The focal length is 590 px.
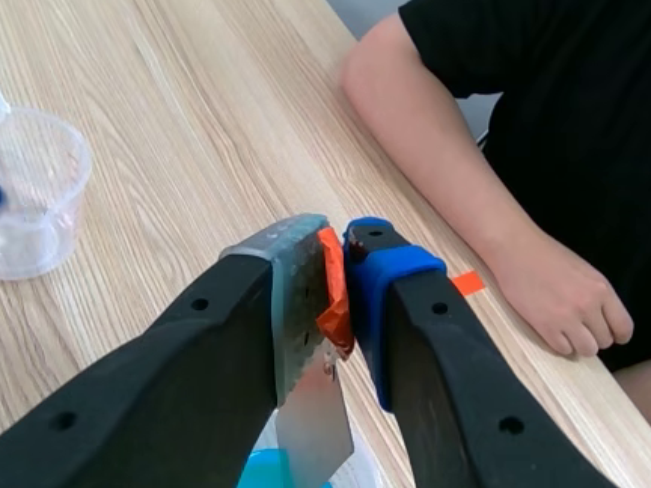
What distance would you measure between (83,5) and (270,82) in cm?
19.5

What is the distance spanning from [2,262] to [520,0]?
1.568 feet

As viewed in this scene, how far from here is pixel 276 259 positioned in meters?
0.10

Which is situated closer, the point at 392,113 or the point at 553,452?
the point at 553,452

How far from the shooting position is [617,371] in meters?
0.68

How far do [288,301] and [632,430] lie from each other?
19.11 inches

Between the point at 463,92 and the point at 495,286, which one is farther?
the point at 463,92

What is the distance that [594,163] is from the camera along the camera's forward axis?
550 mm

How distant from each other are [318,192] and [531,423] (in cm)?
48.8

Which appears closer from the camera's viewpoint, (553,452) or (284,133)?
(553,452)

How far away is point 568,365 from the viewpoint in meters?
0.51

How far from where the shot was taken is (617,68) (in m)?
0.51

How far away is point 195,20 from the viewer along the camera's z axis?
64.0 centimetres

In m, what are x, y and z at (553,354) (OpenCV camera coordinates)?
(0.203, 0.099, 0.509)

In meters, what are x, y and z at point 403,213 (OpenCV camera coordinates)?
(0.075, -0.030, 0.560)

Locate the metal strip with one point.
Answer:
(312, 419)

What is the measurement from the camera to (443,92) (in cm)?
57.0

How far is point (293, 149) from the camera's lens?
56.8 cm
